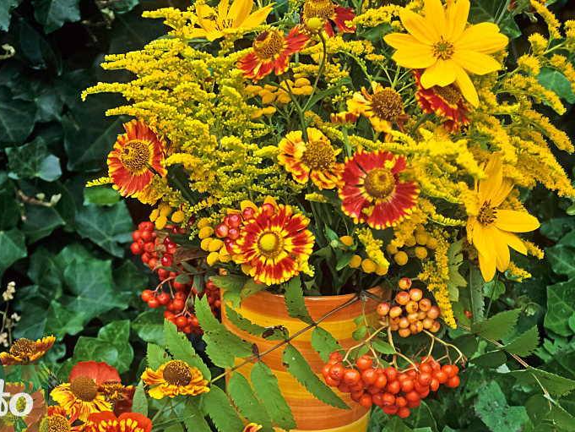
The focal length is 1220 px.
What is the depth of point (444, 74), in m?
0.936
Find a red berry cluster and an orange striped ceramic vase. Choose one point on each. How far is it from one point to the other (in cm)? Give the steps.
Red berry cluster: at (388, 383), depth ≈ 98.7 cm
Orange striped ceramic vase: at (311, 416), depth ≈ 109.8 cm
Difference in the image plane ≈ 6.0 cm
Depth difference = 109.8 − 98.7 = 11.1 cm
Total distance = √(difference in the image plane² + depth difference²) = √(6.0² + 11.1²) = 12.6 cm
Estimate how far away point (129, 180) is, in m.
1.034
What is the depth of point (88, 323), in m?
1.368
